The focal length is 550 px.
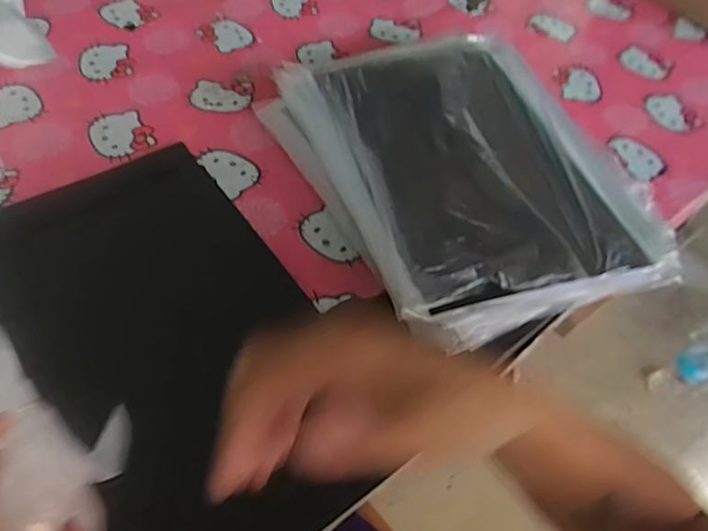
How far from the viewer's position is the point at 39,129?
66.3 centimetres

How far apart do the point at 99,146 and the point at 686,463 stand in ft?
5.96

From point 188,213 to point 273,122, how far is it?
0.18 m

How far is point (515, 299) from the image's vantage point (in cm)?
54.1

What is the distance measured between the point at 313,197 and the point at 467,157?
0.18 meters

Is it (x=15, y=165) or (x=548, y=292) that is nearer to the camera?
(x=548, y=292)

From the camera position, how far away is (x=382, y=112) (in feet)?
2.22

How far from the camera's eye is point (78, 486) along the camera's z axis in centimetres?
29.1

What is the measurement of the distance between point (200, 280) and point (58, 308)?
0.15 metres

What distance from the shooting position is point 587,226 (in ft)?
1.98

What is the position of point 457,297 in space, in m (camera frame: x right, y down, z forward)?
(0.095, 0.030, 0.515)

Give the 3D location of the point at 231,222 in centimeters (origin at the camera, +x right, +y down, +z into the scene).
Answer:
(-13.2, -4.7, 58.5)

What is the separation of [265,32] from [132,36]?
0.653 feet

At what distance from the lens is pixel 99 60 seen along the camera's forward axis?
756mm

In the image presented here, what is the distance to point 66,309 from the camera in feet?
1.83

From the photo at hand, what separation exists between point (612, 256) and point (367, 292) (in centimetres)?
25.3

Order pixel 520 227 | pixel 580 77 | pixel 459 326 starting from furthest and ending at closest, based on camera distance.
pixel 580 77 → pixel 520 227 → pixel 459 326

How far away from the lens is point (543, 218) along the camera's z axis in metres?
0.59

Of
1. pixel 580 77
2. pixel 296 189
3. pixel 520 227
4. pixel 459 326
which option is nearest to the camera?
pixel 459 326

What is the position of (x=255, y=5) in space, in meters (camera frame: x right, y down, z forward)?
(-0.160, -0.425, 0.890)

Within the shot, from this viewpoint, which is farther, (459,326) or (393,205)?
(393,205)

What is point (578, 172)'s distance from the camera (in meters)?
0.65

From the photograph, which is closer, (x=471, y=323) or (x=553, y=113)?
(x=471, y=323)
